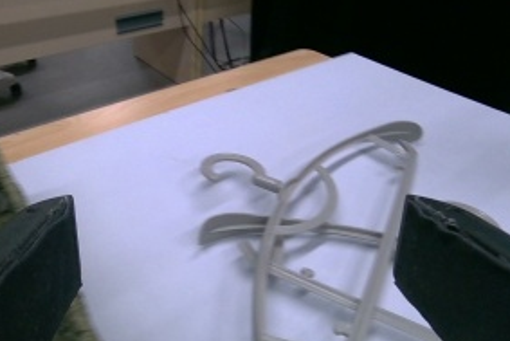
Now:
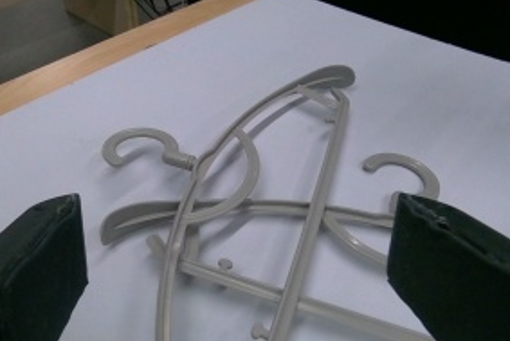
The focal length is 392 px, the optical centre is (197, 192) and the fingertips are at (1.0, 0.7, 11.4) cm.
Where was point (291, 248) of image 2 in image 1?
[364, 268]
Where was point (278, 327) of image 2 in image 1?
[358, 328]
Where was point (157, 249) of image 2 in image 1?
[248, 253]
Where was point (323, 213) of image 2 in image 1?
[394, 242]
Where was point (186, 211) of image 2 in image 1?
[275, 224]
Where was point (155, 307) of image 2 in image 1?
[251, 296]
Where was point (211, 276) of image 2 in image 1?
[296, 281]
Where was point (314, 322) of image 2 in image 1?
[386, 333]
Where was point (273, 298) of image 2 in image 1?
[351, 305]
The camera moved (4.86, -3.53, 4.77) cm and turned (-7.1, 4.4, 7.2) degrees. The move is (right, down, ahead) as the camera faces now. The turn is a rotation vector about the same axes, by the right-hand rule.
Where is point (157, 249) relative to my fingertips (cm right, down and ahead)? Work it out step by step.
Same point in image 1: (248, 253)
Lens distortion: small
Without the rotation = (248, 253) rotated by (7.1, -4.4, -7.2) degrees = (221, 199)
Shift in x = 221 − 157 = 64 px
Pixels from centre = 221 − 197 = 24 px
Depth = (focal length × move right − pixels from centre × move ahead) / shift = (392 × 4.86 − 24 × 4.77) / 64 = (1905.12 − 114.48) / 64 = 1790.64 / 64 = 28.0 cm
Right of the camera = (x − centre x) × depth / focal length = (157 − 197) × 28.0 / 392 = -2.9 cm
Down from the camera = (y − centre y) × depth / focal length = (249 − 192) × 28.0 / 392 = 4.1 cm
From the fingertips = (right, down, depth) − fingertips = (-2.9, 4.1, 28.0) − (1.0, 0.7, 11.4) = (-3.9, 3.4, 16.6) cm
Would closing now pinch that exact spot? no
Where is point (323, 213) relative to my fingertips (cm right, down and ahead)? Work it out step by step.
Same point in image 1: (394, 242)
Lens distortion: small
Without the rotation = (394, 242) rotated by (7.1, -4.4, -7.2) degrees = (358, 170)
Shift in y = 170 − 213 = -43 px
Pixels from centre = 170 − 192 = -22 px
Depth = (focal length × move down − pixels from centre × move ahead) / shift = (392 × (-3.53) − (-22) × 4.77) / (-43) = (-1383.76 − (-104.94)) / (-43) = -1278.82 / (-43) = 29.7 cm
Right of the camera = (x − centre x) × depth / focal length = (323 − 197) × 29.7 / 392 = 9.5 cm
Down from the camera = (y − centre y) × depth / focal length = (213 − 192) × 29.7 / 392 = 1.6 cm
From the fingertips = (right, down, depth) − fingertips = (9.5, 1.6, 29.7) − (1.0, 0.7, 11.4) = (8.5, 0.9, 18.3) cm
Would closing now pinch that exact spot? no
